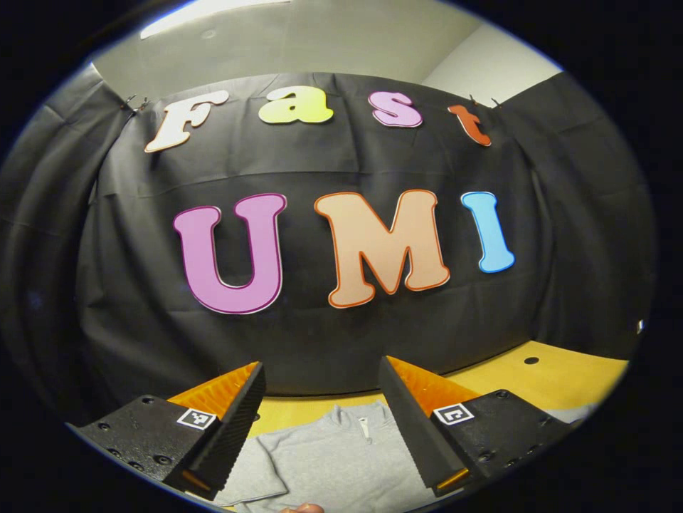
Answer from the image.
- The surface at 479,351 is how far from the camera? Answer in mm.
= 576
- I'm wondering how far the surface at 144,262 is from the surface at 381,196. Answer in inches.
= 27.0
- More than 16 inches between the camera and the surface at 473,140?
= Yep
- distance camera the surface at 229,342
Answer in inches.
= 19.6
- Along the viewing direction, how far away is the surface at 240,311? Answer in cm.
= 50.0
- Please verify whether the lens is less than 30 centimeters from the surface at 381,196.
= Nope
